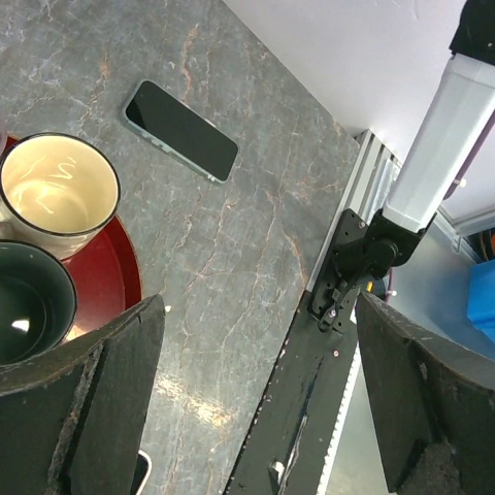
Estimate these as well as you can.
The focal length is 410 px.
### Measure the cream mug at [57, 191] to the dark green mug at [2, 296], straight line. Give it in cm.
Estimated: 10.7 centimetres.

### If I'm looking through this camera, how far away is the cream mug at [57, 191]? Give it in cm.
Looks like 37.9 centimetres.

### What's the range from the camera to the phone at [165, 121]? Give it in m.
Maybe 0.490 metres.

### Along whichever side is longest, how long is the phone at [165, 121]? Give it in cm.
Around 14.7 centimetres long.

